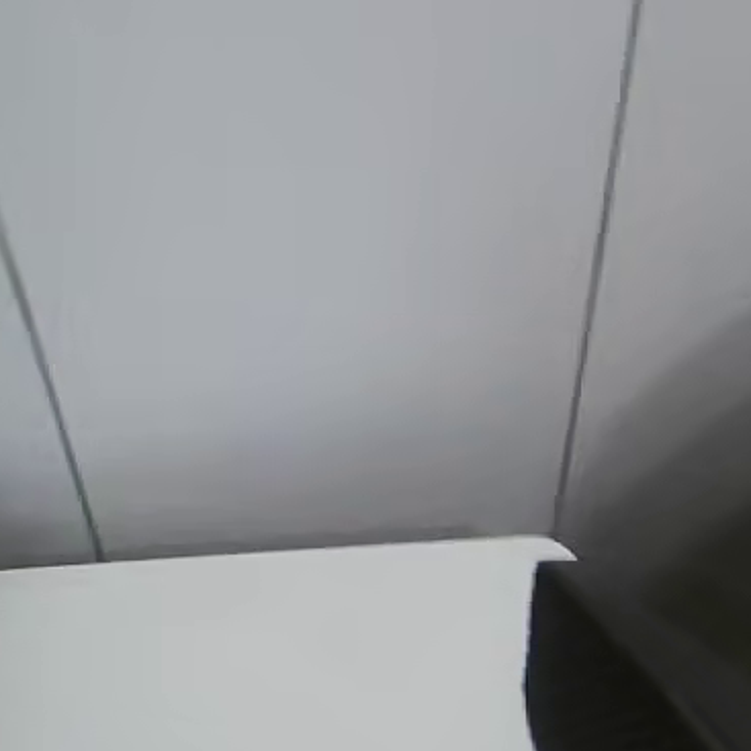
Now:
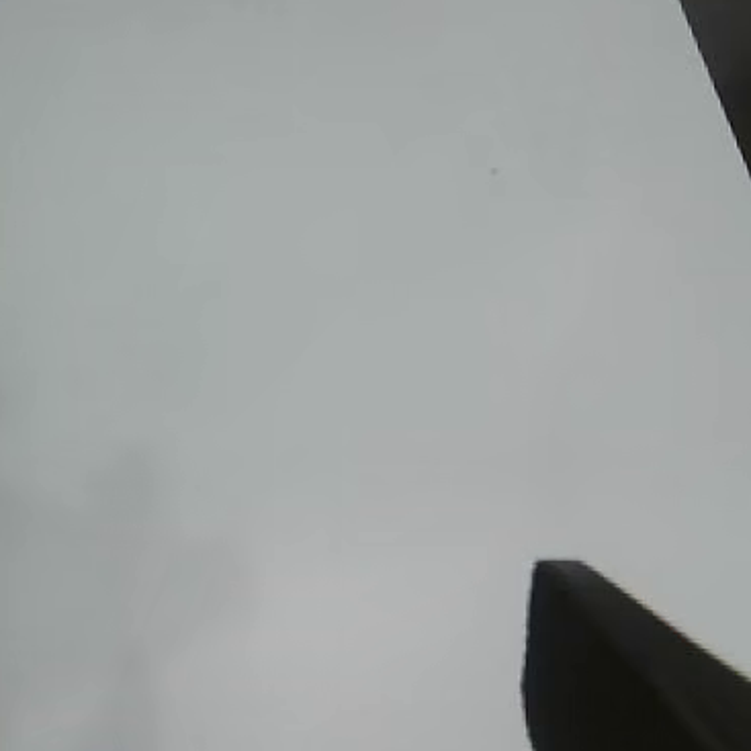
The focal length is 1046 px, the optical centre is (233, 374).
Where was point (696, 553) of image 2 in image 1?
out of view
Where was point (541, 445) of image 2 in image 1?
out of view
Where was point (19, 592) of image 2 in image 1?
out of view
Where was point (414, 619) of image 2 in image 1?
out of view
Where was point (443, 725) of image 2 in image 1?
out of view
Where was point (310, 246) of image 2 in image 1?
out of view
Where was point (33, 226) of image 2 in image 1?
out of view
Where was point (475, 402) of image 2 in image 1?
out of view
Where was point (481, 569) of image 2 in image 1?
out of view
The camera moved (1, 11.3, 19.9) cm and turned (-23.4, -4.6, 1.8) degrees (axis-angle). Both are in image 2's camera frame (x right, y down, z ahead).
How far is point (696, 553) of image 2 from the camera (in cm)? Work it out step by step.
Same point in image 1: out of view, so can't triangulate
Depth by eye ≈ 36.7 cm
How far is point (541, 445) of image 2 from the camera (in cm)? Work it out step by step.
Same point in image 1: out of view, so can't triangulate
Depth by eye ≈ 39.8 cm
